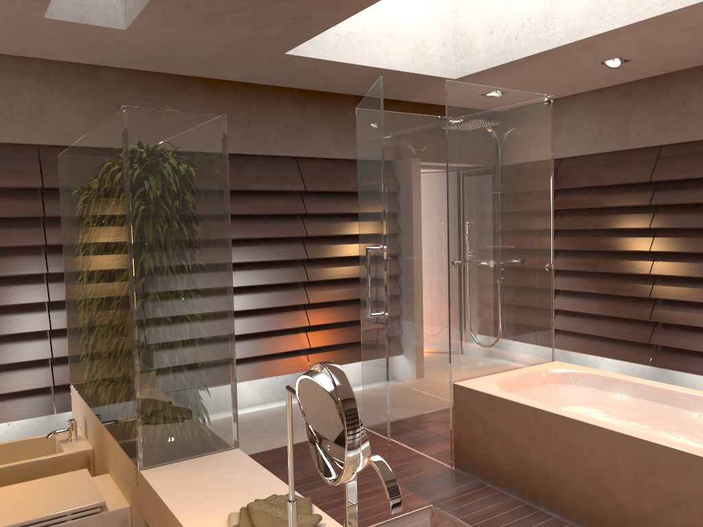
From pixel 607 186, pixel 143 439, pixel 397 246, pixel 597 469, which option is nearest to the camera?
pixel 143 439

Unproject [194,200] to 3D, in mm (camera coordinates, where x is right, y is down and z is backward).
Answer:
(-538, -216, -2089)

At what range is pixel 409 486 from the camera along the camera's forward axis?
326 centimetres

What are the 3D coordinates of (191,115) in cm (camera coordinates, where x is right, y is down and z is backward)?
(-54, -50, -207)

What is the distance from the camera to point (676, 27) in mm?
3505

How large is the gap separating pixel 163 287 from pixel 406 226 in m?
2.57

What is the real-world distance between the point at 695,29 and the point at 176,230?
323 centimetres

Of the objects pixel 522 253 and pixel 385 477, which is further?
pixel 522 253

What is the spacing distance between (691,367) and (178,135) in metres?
4.39

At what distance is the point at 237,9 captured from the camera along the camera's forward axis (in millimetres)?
3049

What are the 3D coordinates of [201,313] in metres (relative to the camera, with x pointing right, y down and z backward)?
(-0.52, 0.18, -2.12)

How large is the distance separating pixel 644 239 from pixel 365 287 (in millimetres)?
2603

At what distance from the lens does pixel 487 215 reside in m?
3.58

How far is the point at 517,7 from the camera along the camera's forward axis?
161 inches

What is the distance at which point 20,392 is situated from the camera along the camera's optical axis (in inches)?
159

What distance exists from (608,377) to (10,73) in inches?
164

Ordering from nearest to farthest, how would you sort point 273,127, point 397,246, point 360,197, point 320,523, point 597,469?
point 320,523 → point 597,469 → point 360,197 → point 397,246 → point 273,127

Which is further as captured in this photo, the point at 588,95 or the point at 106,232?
the point at 588,95

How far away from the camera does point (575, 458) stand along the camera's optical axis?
2790 mm

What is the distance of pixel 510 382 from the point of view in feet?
11.7

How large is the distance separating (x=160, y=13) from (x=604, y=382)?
3160 mm

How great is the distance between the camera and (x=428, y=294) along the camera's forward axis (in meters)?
4.51

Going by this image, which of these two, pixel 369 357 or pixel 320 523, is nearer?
pixel 320 523
